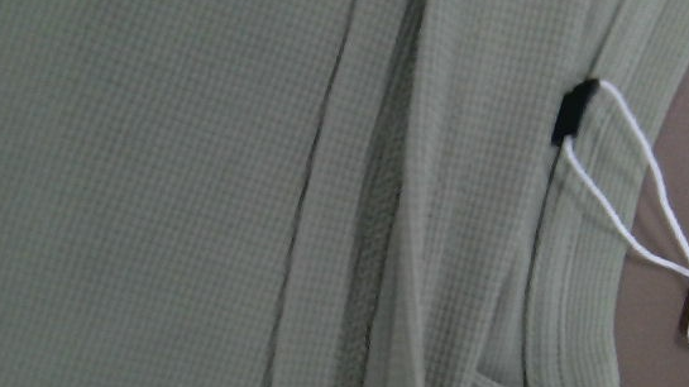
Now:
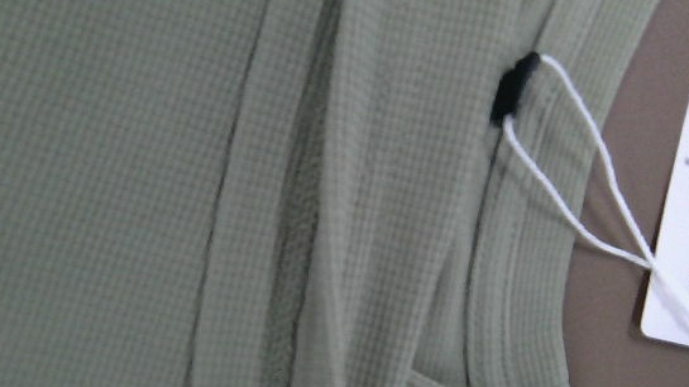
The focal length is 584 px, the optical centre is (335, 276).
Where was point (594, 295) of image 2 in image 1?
[644, 304]
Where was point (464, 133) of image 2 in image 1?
[527, 151]
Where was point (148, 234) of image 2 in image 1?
[235, 241]
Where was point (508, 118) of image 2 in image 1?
[568, 138]
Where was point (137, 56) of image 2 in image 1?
[229, 78]
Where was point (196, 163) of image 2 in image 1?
[280, 177]
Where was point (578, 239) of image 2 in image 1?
[629, 251]
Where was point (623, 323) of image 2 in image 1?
[671, 330]
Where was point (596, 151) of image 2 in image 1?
[647, 169]
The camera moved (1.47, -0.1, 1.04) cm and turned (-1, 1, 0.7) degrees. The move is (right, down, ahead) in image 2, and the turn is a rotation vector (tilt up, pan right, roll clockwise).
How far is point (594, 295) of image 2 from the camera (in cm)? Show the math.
In image 1: (644, 304)
Lens distortion: small
Without the rotation = (644, 304) rotated by (1, -1, -0.7) degrees = (631, 290)
Parallax in x = 631 − 594 = 37 px
Pixels from centre = 631 − 335 = 296 px
Depth = (focal length × move right − pixels from centre × move ahead) ÷ parallax = (584 × 1.47 − 296 × 1.04) ÷ 37 = (858.48 − 307.84) ÷ 37 = 550.64 ÷ 37 = 14.9 cm
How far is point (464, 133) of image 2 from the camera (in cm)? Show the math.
In image 1: (527, 151)
Lens distortion: small
Without the rotation = (527, 151) rotated by (1, -1, -0.7) degrees = (515, 139)
Parallax in x = 515 − 464 = 51 px
Pixels from centre = 515 − 335 = 180 px
Depth = (focal length × move right − pixels from centre × move ahead) ÷ parallax = (584 × 1.47 − 180 × 1.04) ÷ 51 = (858.48 − 187.2) ÷ 51 = 671.28 ÷ 51 = 13.2 cm
